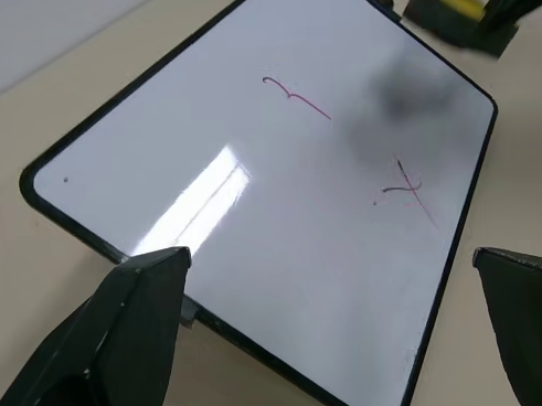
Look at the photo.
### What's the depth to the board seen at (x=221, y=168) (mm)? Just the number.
226

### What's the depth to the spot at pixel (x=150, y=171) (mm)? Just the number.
210

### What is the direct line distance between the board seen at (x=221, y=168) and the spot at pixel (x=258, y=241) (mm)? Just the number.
43

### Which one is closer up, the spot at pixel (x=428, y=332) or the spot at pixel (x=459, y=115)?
spot at pixel (x=428, y=332)

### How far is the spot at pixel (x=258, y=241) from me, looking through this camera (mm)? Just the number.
214

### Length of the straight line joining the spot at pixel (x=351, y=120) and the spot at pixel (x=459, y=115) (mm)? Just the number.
104

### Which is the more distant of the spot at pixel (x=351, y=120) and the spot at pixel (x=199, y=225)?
spot at pixel (x=351, y=120)

